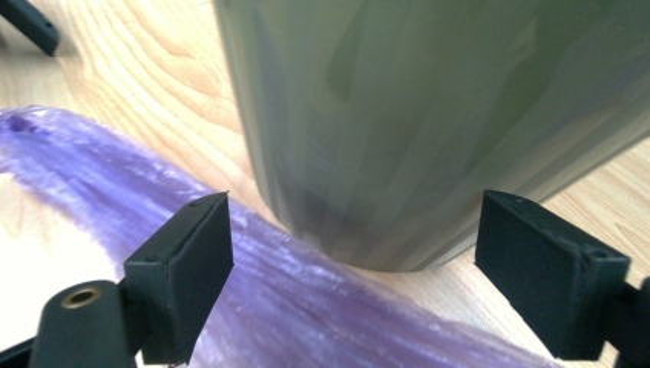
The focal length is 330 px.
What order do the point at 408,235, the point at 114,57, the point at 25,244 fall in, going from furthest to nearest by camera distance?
the point at 114,57
the point at 25,244
the point at 408,235

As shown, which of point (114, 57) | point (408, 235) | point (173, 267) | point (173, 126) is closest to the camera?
point (173, 267)

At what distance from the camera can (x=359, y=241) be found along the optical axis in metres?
0.145

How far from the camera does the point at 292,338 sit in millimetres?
150

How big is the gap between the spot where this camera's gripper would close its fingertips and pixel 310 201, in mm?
27

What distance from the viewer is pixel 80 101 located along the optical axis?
21.7cm

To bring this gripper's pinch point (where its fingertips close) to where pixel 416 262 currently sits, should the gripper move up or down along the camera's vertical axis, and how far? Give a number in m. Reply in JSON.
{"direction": "down", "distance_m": 0.032}

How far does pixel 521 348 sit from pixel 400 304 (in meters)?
0.062

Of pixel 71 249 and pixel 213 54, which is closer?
pixel 71 249

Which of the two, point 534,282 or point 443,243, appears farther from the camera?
point 443,243

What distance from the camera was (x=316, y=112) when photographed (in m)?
0.093

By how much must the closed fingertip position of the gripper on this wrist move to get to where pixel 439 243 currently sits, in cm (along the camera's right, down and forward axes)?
(4.1, 1.9, 3.1)

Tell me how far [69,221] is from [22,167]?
0.151 ft

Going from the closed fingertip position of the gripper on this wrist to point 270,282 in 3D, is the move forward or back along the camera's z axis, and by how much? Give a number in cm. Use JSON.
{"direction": "forward", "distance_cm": 5.1}

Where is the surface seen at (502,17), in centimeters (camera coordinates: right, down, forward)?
(3.1, -2.9, 5.8)

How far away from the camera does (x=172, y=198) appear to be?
18.0 cm

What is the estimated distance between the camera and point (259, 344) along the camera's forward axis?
148 mm

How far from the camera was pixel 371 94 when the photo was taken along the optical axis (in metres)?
0.079

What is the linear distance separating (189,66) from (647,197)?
34.0 cm

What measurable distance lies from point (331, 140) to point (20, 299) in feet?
0.513

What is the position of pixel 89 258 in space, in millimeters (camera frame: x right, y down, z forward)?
(-112, 36, 158)

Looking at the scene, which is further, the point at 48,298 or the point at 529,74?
the point at 48,298

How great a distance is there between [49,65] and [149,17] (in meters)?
0.087

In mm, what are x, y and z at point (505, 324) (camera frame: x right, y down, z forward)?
(91, 70, 166)

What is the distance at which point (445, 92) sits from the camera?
0.073 meters

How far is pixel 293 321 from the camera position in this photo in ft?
0.506

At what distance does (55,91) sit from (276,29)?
0.221 metres
